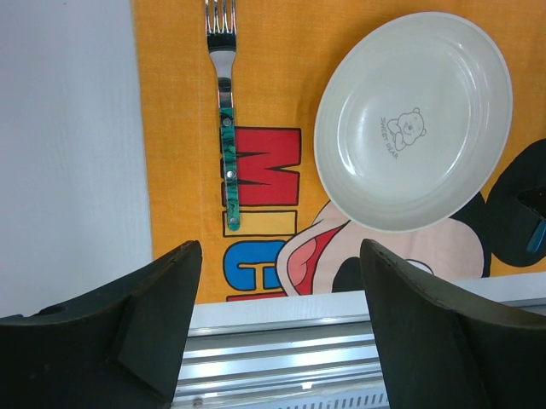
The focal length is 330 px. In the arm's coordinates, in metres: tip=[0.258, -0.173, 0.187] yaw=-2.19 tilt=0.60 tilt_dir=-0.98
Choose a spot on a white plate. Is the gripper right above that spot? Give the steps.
White plate: pixel (414, 117)
Going straight down, the gripper lands at: (238, 171)
Gap right in the image ≈ 0.171 m
Gap up in the image ≈ 0.046 m
Image right, in the arm's axes = (cos(yaw), sin(yaw)) = (cos(-2.19), sin(-2.19)) = (-0.580, -0.814)
Image up, in the arm's axes = (-sin(yaw), cos(yaw)) = (0.814, -0.580)
Move = gap right × image right + gap up × image up = 0.171 × (-0.580, -0.814) + 0.046 × (0.814, -0.580) = (-0.062, -0.166) m
New position = tip + move = (0.258, -0.173) + (-0.062, -0.166) = (0.196, -0.339) m
Distance to move = √((-0.062)² + (-0.166)²) = 0.177 m
Lined up (within 0.02 m)? 0.177 ≥ 0.02, so no
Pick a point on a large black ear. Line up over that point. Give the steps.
Large black ear: pixel (513, 223)
Going straight down, the gripper lands at: (238, 171)
Gap right in the image ≈ 0.325 m
Gap up in the image ≈ -0.082 m
Image right, in the arm's axes = (cos(yaw), sin(yaw)) = (cos(-2.19), sin(-2.19)) = (-0.580, -0.814)
Image up, in the arm's axes = (-sin(yaw), cos(yaw)) = (0.814, -0.580)
Move = gap right × image right + gap up × image up = 0.325 × (-0.580, -0.814) + (-0.082) × (0.814, -0.580) = (-0.255, -0.217) m
New position = tip + move = (0.258, -0.173) + (-0.255, -0.217) = (0.003, -0.390) m
Distance to move = √((-0.255)² + (-0.217)²) = 0.335 m
Lined up already (within 0.02 m)? 0.335 ≥ 0.02, so no
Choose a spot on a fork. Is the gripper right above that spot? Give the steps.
Fork: pixel (220, 37)
Going straight down, the gripper lands at: (238, 171)
Gap right in the image ≈ -0.009 m
Gap up in the image ≈ 0.111 m
Image right, in the arm's axes = (cos(yaw), sin(yaw)) = (cos(-2.19), sin(-2.19)) = (-0.580, -0.814)
Image up, in the arm's axes = (-sin(yaw), cos(yaw)) = (0.814, -0.580)
Move = gap right × image right + gap up × image up = -0.009 × (-0.580, -0.814) + 0.111 × (0.814, -0.580) = (0.096, -0.057) m
New position = tip + move = (0.258, -0.173) + (0.096, -0.057) = (0.354, -0.230) m
Distance to move = √(0.096² + (-0.057)²) = 0.112 m
Lined up (within 0.02 m)? 0.112 ≥ 0.02, so no
